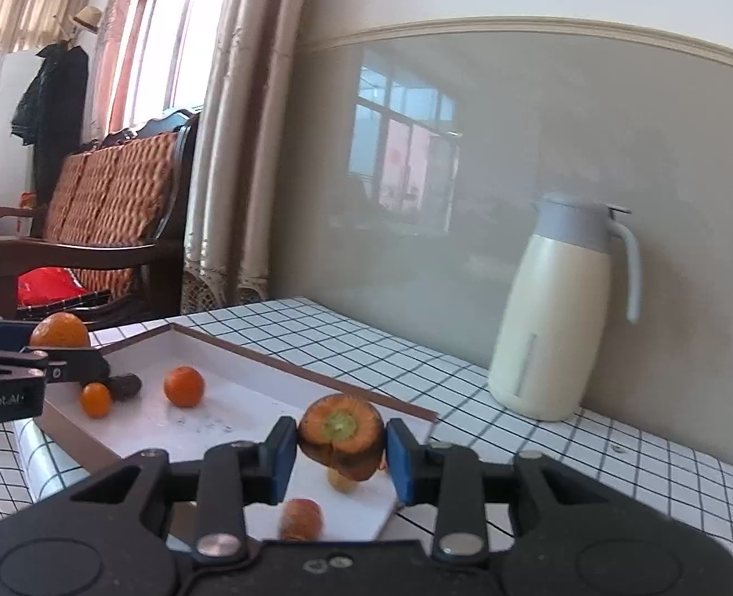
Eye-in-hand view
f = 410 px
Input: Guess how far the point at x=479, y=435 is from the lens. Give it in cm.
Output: about 43 centimetres
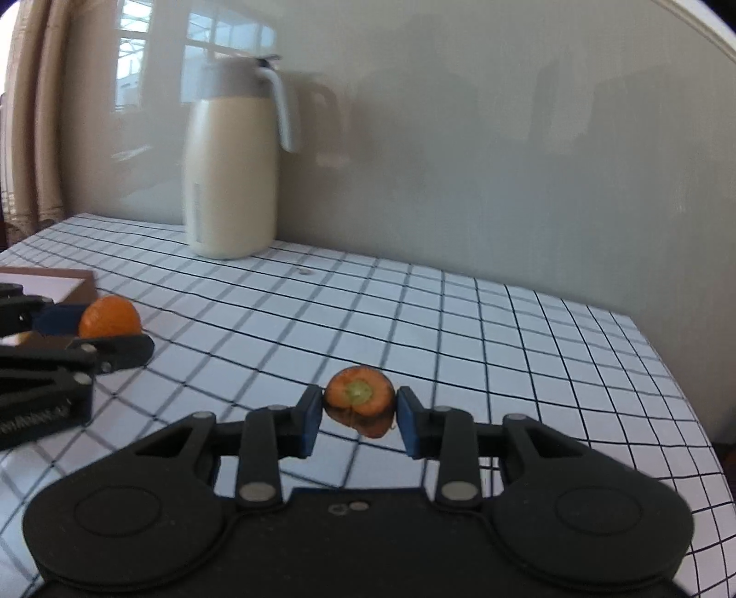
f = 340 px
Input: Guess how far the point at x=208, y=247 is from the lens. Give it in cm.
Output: about 42 centimetres
